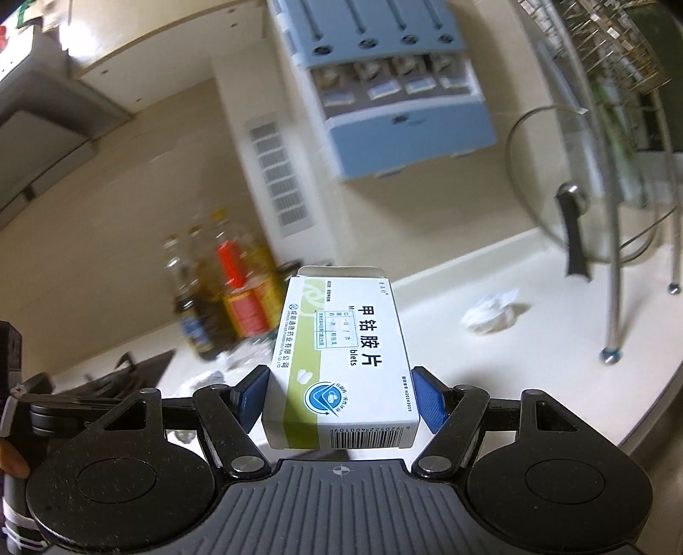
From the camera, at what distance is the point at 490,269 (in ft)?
2.015

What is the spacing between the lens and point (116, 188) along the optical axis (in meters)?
0.737

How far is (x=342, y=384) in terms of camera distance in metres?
0.125

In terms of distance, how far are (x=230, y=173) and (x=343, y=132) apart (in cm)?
49.1

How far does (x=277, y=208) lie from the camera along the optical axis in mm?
733

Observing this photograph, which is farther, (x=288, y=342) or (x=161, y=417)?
(x=288, y=342)

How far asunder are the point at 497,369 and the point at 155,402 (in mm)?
380

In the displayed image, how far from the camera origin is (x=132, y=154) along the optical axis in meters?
0.723

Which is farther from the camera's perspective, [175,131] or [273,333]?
[175,131]

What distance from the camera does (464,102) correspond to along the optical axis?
1.500ft

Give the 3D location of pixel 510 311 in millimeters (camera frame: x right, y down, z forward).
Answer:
(252, 26, 426)

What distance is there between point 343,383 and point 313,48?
19.40 inches

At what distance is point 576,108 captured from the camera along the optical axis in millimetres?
419

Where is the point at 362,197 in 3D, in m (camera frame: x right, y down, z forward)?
(0.040, -0.169, 0.539)

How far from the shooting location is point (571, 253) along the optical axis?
465mm

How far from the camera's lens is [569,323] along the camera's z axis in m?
0.374

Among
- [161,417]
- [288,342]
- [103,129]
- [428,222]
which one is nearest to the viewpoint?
[161,417]

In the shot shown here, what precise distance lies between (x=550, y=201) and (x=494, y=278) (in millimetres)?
241

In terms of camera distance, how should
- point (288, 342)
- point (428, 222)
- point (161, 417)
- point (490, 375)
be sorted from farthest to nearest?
1. point (428, 222)
2. point (490, 375)
3. point (288, 342)
4. point (161, 417)

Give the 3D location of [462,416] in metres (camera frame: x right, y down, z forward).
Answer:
(0.032, 0.032, 0.075)

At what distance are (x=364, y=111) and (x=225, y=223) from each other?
365 mm

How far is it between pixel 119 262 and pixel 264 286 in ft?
1.748

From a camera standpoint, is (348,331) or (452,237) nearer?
(348,331)
